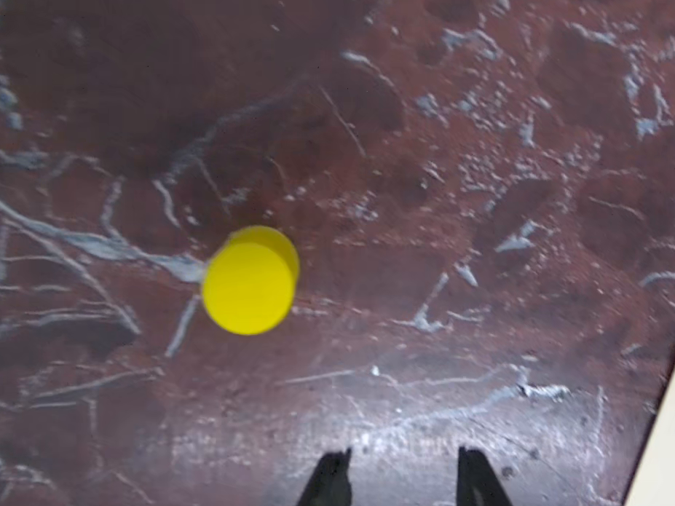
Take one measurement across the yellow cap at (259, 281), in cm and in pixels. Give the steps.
Actual size ~ 2.4 cm
Endpoints: (207, 269), (294, 290)
Size in the image = sqrt((294 - 207)**2 + (290 - 269)**2) = 89 px
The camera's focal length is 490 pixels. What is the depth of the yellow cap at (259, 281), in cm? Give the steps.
Distance = focal length * actual size / size in the image = 490 * 2.4 / 89 = 13.2 cm
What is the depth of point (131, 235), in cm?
15.4
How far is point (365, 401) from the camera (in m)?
0.17
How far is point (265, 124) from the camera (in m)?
0.16
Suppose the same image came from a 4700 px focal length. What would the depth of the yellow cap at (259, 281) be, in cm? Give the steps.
Distance = focal length * actual size / size in the image = 4700 * 2.4 / 89 = 126.7 cm
